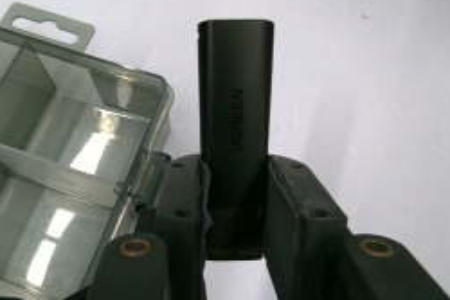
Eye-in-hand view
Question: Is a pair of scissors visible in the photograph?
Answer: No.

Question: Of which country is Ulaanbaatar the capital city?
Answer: Ulaanbaatar is the capital city of Mongolia.

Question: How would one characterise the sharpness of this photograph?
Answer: Somewhat soft and slightly blurry.

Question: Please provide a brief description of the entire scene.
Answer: A black gripper holds a dark, rectangular object bearing the word UGREEN between its two jaws. To the left is a translucent, grey-tinted plastic box divided into compartments. The background is a plain, pale surface.

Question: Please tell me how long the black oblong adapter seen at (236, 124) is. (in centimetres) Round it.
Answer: 6 centimetres

